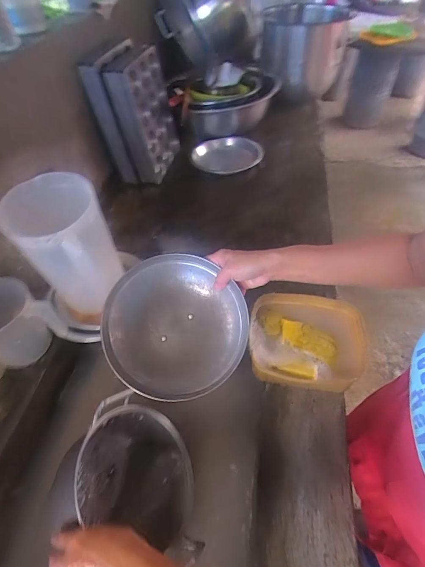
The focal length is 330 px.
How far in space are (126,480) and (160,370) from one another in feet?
0.85

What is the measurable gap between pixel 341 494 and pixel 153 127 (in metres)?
1.00

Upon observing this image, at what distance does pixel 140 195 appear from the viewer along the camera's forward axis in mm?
974

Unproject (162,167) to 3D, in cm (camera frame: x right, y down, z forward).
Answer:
(-16.1, -37.4, 104.9)

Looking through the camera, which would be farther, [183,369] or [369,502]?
[369,502]

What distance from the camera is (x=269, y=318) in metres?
0.63

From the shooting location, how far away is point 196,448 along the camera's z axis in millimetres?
606

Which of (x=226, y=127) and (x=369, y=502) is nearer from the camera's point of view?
(x=369, y=502)

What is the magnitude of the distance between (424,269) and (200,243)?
1.723 feet

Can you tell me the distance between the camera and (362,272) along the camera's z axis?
454 mm

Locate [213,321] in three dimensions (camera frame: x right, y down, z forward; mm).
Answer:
(1, 61, 523)

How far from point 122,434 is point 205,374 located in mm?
275

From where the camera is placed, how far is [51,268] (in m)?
0.55

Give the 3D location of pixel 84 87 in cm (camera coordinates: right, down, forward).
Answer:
(-31.4, -48.1, 80.2)

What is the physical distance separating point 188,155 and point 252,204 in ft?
1.00

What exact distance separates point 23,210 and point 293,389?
550 mm

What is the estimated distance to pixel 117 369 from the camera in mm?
450

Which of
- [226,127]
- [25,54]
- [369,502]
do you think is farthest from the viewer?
[226,127]

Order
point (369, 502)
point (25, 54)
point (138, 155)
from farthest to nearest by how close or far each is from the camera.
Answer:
point (138, 155)
point (25, 54)
point (369, 502)

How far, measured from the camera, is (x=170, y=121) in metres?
1.06

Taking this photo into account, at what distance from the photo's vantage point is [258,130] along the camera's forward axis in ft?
3.81

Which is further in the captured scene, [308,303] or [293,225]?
[293,225]

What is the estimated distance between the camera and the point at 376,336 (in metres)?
1.48
